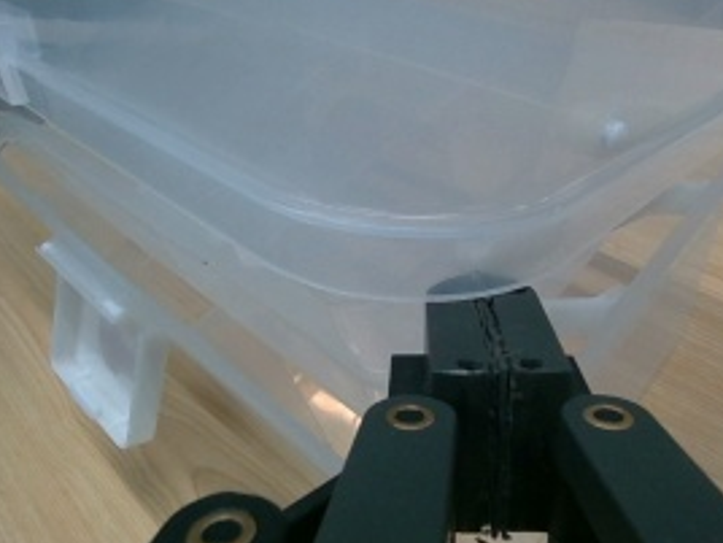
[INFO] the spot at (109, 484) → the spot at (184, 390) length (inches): 2
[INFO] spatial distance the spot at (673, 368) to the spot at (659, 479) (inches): 8
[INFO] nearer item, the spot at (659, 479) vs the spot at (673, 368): spot at (659, 479)
